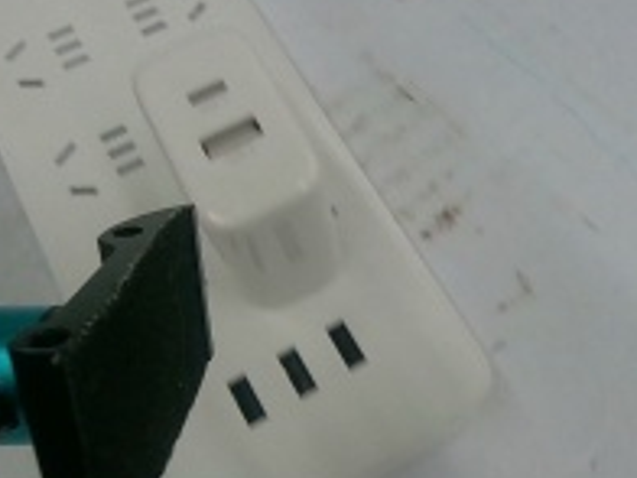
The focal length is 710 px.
Is it the spot at column 479, row 287 or the spot at column 225, row 414 that's closer to the camera? Answer: spot at column 225, row 414
between the spot at column 180, row 333 and the spot at column 281, row 222 which is further from camera Answer: spot at column 281, row 222
How far is the spot at column 199, row 69 from me, looking through this camera? (in cm) Roughly is fine. Just the number. Answer: 19
